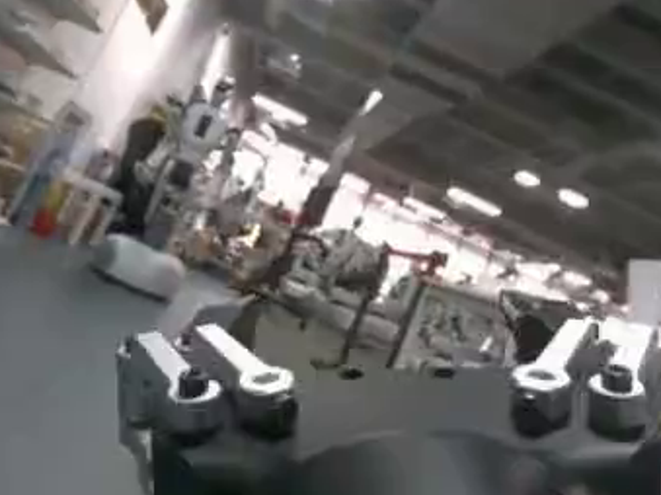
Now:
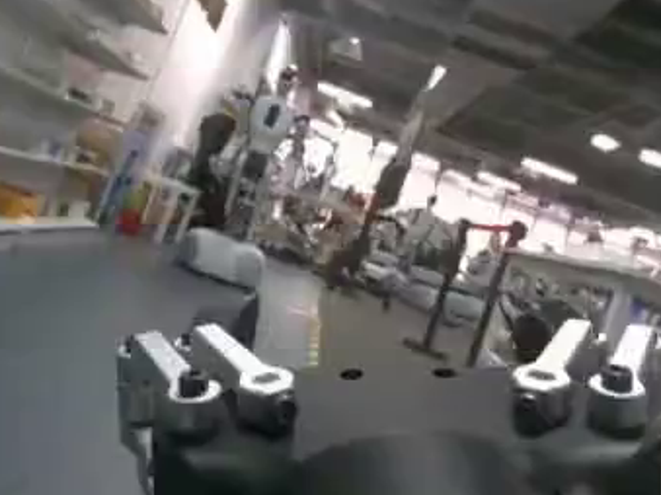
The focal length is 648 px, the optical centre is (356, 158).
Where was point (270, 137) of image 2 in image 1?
[199, 146]
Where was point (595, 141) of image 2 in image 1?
[518, 177]
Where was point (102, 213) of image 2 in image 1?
[15, 211]
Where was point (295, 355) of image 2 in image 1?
hidden
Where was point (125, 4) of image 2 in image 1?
out of view
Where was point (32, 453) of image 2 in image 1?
out of view
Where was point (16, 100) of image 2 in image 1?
out of view
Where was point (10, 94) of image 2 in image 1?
out of view
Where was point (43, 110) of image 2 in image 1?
out of view
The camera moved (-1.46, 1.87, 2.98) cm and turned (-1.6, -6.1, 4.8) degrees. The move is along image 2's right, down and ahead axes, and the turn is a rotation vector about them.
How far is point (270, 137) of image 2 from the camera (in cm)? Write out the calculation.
Match in image 1: (199, 146)
Lens distortion: small
Corrected for the turn = (199, 146) rotated by (1.6, 6.1, -4.8) degrees = (269, 138)
Shift in x = 269 − 270 = -1 px, too small to triangulate
Depth ≈ 478.0 cm
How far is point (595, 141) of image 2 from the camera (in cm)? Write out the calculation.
Match in image 1: (518, 177)
Lens distortion: small
Corrected for the turn = (518, 177) rotated by (1.6, 6.1, -4.8) degrees = (594, 142)
Shift in x = 594 − 595 = -1 px, too small to triangulate
Depth ≈ 827.5 cm
